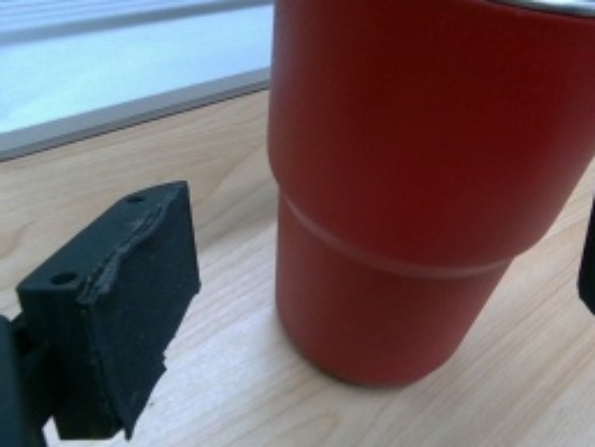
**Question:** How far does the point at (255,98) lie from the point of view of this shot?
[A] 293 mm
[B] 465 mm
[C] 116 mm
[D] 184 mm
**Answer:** [A] 293 mm

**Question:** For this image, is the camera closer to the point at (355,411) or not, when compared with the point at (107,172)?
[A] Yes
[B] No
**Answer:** [A] Yes

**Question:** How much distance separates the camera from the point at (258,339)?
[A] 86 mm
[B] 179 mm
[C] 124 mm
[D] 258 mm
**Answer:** [B] 179 mm

